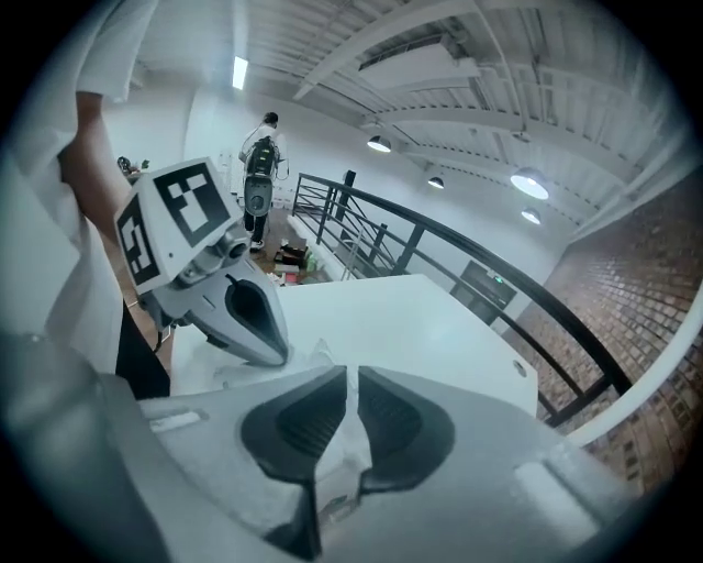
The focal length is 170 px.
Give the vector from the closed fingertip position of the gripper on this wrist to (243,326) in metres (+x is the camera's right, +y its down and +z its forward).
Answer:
(-0.092, -0.015, 0.026)

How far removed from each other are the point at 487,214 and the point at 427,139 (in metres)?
3.072

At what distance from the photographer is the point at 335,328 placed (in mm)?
318

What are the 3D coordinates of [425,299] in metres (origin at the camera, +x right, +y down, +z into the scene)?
(0.246, 0.053, 0.531)

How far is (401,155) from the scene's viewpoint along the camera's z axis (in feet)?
15.654

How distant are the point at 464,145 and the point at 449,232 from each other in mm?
4409

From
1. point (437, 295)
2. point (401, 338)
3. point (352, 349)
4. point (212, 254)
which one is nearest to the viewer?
point (212, 254)

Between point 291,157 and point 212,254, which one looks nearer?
point 212,254

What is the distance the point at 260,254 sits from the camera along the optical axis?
2027 mm

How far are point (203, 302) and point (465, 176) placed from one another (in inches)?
284.03

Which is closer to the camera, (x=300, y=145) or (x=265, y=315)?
(x=265, y=315)

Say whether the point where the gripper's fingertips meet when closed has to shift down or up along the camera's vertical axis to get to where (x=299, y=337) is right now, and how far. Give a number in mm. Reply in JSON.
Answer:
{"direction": "down", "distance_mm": 39}

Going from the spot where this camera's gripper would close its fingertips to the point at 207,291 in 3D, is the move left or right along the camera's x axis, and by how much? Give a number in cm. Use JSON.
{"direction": "left", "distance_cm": 11.3}

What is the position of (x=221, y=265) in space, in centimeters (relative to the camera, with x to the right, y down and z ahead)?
(-11.7, -1.7, 12.5)

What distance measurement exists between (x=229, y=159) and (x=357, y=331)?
4608 mm

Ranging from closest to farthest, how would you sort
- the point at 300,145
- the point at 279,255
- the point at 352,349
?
the point at 352,349, the point at 279,255, the point at 300,145

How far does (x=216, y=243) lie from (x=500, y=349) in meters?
0.710

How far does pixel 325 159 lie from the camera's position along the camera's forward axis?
3880 millimetres

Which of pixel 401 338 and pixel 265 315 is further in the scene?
pixel 401 338

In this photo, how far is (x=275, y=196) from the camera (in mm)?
3821

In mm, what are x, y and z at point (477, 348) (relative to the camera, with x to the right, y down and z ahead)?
(356, 183, 393)

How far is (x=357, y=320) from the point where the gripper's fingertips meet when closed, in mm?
250

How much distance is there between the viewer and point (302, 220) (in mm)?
2998

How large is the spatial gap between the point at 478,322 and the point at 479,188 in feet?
21.046

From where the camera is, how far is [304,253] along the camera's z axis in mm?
1804

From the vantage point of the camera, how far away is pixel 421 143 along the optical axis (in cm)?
409.2

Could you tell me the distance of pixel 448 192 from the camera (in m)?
5.233
